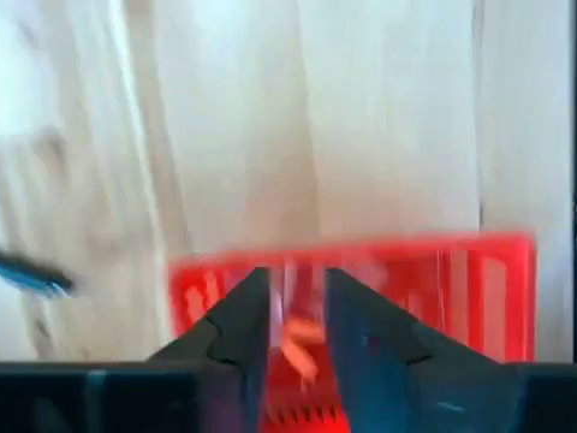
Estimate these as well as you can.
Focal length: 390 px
Checking: how far is the point at x=441, y=182 from my camera right now (millimeters)? Use a full sentence. From where the picture was taken, the point at x=441, y=182 is about 226 mm away.
Distance of the point at x=440, y=142 from the lens (millimeters)? Tell me briefly. The depth at the point at x=440, y=142 is 222 mm.
Distance of the point at x=82, y=213 from the lens (millimeters)? Use a full sentence. The estimated depth of the point at x=82, y=213 from the camera is 215 mm.
